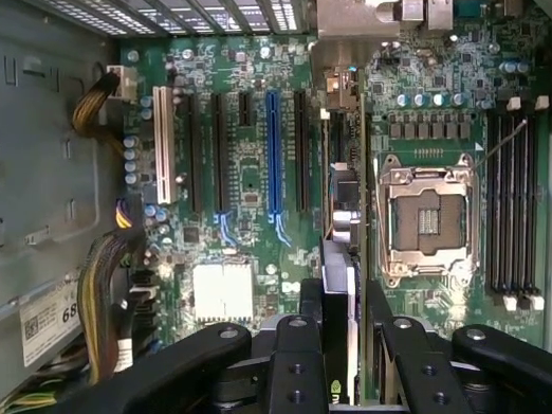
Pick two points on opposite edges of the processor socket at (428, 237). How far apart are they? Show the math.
Real size ≈ 8.2 cm
Opposite edges: (427, 168), (429, 275)
Apparent size = √((429 − 427)² + (275 − 168)²) = 107 px
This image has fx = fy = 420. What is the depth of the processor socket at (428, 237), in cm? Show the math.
Distance = focal length × real size ÷ apparent size = 420 × 8.2 ÷ 107 = 32.2 cm
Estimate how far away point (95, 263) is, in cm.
24.2
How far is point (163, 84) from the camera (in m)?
0.31
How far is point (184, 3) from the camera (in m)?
0.24
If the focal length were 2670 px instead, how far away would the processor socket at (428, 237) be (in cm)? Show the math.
Distance = focal length × real size ÷ apparent size = 2670 × 8.2 ÷ 107 = 204.6 cm
